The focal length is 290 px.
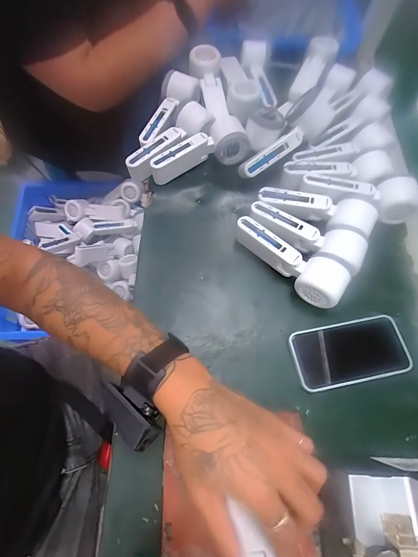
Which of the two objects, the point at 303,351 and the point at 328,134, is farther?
the point at 328,134

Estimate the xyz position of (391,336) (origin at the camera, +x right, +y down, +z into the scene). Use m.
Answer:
(0.236, 0.075, 0.369)

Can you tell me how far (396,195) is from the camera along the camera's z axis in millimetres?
406

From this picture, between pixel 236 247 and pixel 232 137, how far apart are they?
0.17 m

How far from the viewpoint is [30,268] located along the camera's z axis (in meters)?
0.29

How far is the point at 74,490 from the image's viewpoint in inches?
16.77

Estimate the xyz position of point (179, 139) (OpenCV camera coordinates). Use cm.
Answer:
(-4.6, -21.3, 43.7)

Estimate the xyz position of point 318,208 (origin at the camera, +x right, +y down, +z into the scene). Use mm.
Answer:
(154, -99, 403)

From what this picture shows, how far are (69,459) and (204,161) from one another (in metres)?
0.50

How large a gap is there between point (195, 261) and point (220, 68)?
0.36 m

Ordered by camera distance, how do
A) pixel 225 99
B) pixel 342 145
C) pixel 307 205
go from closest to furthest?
1. pixel 307 205
2. pixel 342 145
3. pixel 225 99

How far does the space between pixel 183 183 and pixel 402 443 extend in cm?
45.6

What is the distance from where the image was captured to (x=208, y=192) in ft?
1.49

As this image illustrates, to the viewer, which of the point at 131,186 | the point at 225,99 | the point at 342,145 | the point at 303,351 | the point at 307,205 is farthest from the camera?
the point at 131,186

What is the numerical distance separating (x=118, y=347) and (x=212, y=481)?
0.14m

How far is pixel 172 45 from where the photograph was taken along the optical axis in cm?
46.4

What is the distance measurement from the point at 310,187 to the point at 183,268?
0.22 m

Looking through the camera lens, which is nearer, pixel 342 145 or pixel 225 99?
pixel 342 145

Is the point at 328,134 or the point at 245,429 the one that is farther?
the point at 328,134

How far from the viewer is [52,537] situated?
1.301 feet

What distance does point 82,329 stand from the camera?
0.29 m

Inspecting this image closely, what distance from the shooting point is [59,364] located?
1.531 ft

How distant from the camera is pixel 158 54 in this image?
0.47 metres
